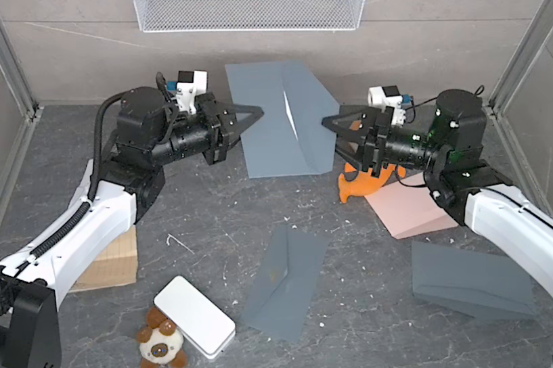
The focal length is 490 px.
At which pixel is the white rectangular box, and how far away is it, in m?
(202, 322), 0.834 m
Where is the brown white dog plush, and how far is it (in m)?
(162, 341), 0.827 m
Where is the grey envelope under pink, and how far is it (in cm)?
(279, 300), 90.6 cm
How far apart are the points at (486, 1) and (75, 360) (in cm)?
107.7
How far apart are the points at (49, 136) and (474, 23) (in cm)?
101.4
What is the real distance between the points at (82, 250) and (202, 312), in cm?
38.0
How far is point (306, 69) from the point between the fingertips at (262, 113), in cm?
11.8
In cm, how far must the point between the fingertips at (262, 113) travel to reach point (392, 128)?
19.6
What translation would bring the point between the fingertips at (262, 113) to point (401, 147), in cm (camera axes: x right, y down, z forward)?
19.9, 5.1, -4.7
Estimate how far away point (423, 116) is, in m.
1.213
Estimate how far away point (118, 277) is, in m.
0.912
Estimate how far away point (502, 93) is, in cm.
122.4
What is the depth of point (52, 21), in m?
1.087
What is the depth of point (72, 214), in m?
0.559
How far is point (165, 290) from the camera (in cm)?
86.9
